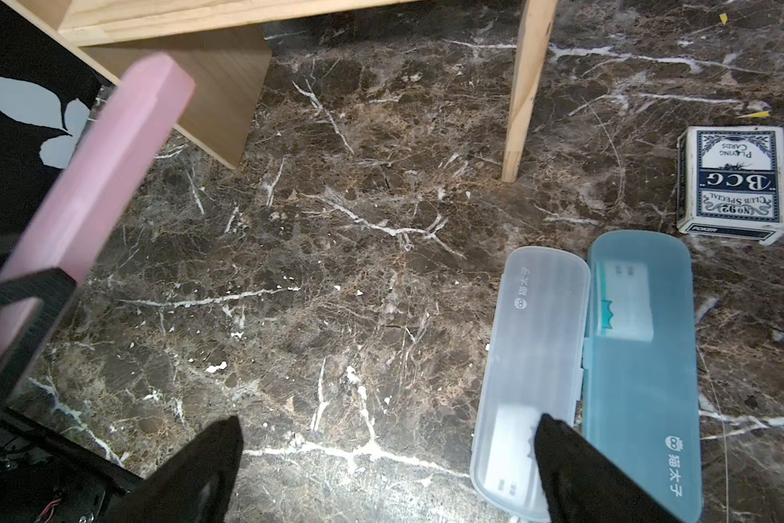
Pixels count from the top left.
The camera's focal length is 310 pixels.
> Current distance from fingertips to the small blue-and-white card box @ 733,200?
Estimated at 0.360 m.
> how much further forward from the jaw tips to the light blue case @ 639,347
0.141 m forward.
